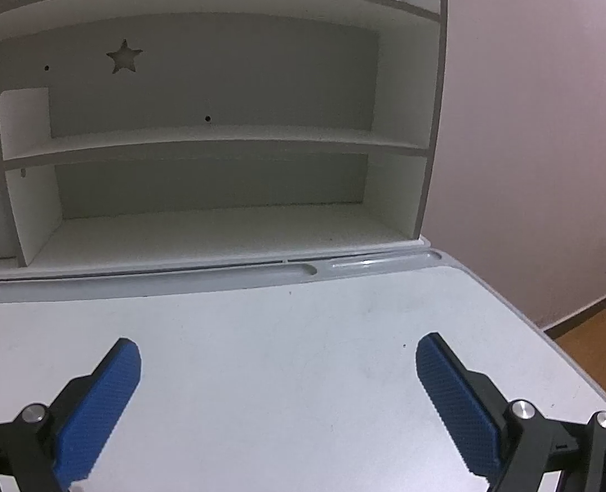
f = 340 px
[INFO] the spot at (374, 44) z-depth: 44.9 cm.
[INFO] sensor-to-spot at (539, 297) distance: 94.2 cm.
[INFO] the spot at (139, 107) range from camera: 39.1 cm.
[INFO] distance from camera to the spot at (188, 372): 21.3 cm.
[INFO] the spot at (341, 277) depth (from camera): 34.3 cm.
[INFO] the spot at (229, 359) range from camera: 22.8 cm.
